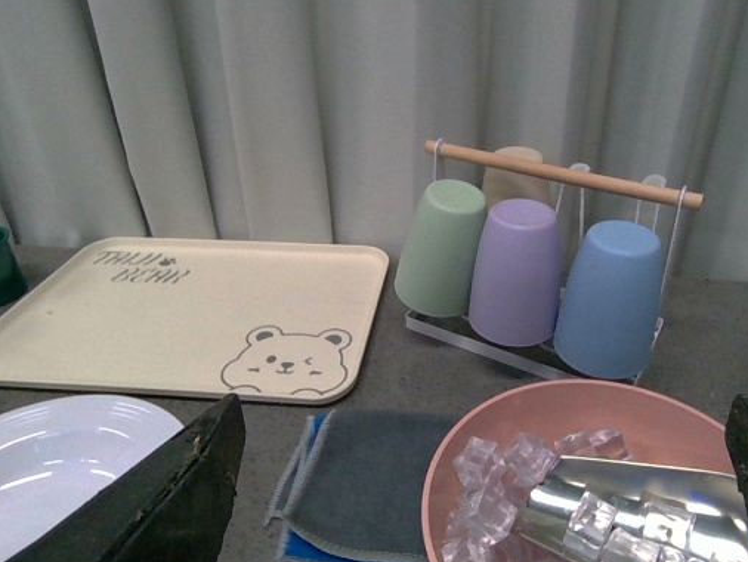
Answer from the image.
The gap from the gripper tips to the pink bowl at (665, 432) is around 31.8cm.
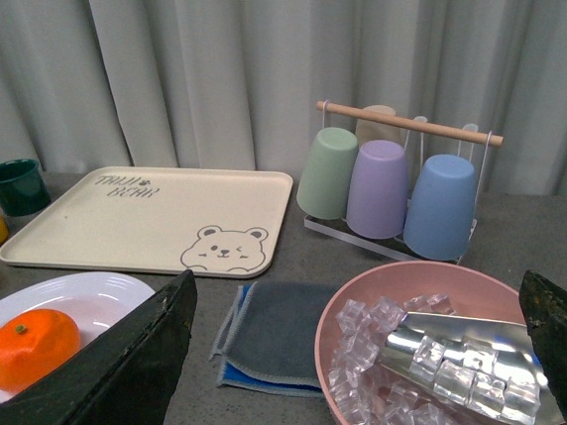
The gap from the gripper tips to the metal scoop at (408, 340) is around 25.4cm.
